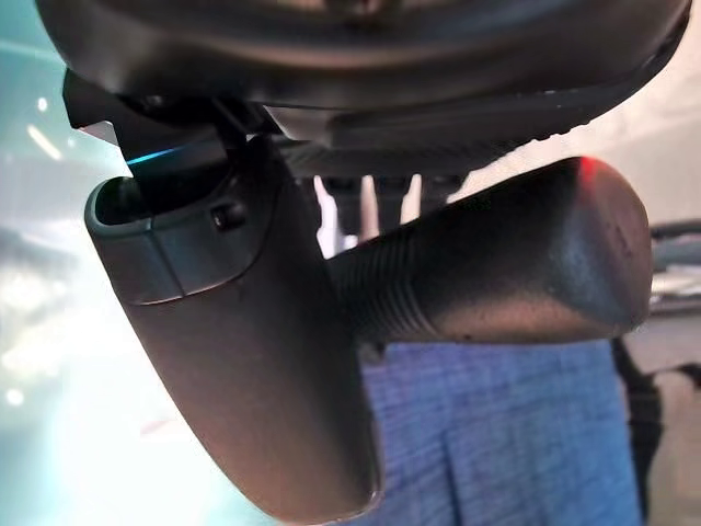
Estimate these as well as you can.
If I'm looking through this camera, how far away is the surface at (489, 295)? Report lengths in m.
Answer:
0.068 m.
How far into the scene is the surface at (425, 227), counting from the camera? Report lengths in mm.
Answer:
78 mm.
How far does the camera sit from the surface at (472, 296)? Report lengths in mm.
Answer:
70 mm.
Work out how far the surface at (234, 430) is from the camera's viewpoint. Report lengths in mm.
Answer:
74 mm.
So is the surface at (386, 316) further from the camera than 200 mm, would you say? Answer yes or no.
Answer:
No.
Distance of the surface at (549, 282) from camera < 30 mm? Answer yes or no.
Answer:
No.
